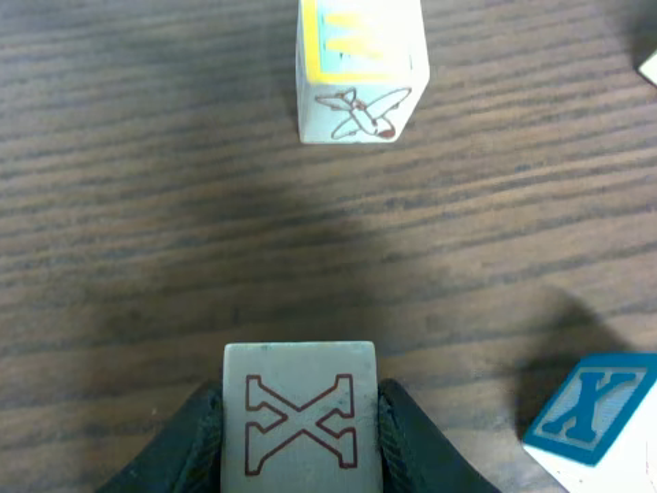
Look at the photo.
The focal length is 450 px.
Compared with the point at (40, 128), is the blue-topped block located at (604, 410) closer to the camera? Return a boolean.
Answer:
true
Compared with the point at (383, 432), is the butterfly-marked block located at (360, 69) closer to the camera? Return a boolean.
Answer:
false
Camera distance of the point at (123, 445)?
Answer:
It's 10.5 centimetres away.
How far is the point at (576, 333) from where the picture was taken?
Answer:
The point at (576, 333) sits about 12.6 centimetres away.
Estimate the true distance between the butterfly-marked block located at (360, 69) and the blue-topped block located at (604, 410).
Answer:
roughly 9.4 centimetres
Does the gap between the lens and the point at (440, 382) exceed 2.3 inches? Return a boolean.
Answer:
true
